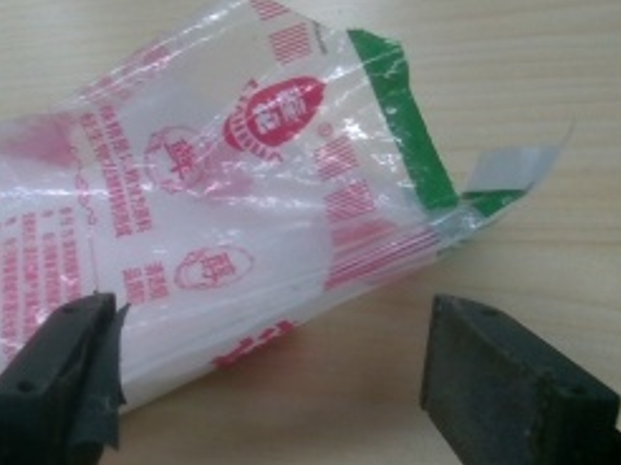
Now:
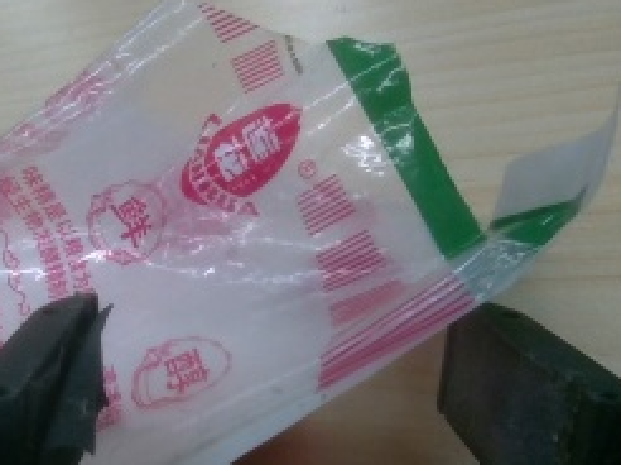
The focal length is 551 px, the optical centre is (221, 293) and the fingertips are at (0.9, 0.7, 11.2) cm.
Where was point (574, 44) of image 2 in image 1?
[538, 70]
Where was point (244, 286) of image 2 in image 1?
[266, 213]
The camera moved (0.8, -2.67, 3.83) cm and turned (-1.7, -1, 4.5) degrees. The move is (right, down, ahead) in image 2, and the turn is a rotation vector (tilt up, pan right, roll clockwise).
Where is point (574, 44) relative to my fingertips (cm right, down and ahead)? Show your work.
In image 1: (538, 70)
Lens distortion: small
Without the rotation = (538, 70) rotated by (1.7, 1, -4.5) degrees = (536, 23)
Disparity in x = 536 - 574 = -38 px
Pixels from centre = 536 - 221 = 315 px
Depth = (focal length * move right - pixels from centre * move ahead) / disparity = (551 * 0.8 - 315 * 3.83) / (-38) = (440.8 - 1206.45) / (-38) = -765.65 / (-38) = 20.1 cm
Right of the camera: about 13.0 cm
Down from the camera: about -9.2 cm
From the fingertips = (right, down, depth) - fingertips = (13.0, -9.2, 20.1) - (0.9, 0.7, 11.2) = (12.1, -9.9, 8.9) cm
Between the fingers? no
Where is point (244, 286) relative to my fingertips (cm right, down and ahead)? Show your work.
In image 1: (266, 213)
Lens distortion: small
Without the rotation = (266, 213) rotated by (1.7, 1, -4.5) degrees = (269, 192)
Disparity in y = 192 - 286 = -94 px
Pixels from centre = 192 - 293 = -101 px
Depth = (focal length * move down - pixels from centre * move ahead) / disparity = (551 * (-2.67) - (-101) * 3.83) / (-94) = (-1471.17 - (-386.83)) / (-94) = -1084.34 / (-94) = 11.5 cm
Right of the camera = (x - centre x) * depth / focal length = (244 - 221) * 11.5 / 551 = 0.5 cm
Down from the camera = (y - centre y) * depth / focal length = (286 - 293) * 11.5 / 551 = -0.1 cm
From the fingertips = (right, down, depth) - fingertips = (0.5, -0.1, 11.5) - (0.9, 0.7, 11.2) = (-0.4, -0.8, 0.3) cm
Between the fingers? yes
